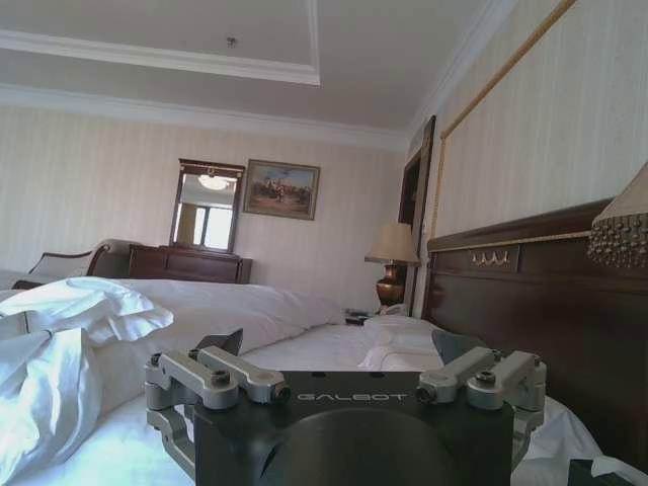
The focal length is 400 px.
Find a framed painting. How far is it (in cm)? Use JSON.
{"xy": [279, 189], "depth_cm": 430.7}
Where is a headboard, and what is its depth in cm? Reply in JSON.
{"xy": [516, 284], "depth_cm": 138.2}
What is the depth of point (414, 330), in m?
1.837
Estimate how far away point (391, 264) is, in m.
3.005
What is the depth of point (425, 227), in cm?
298.9
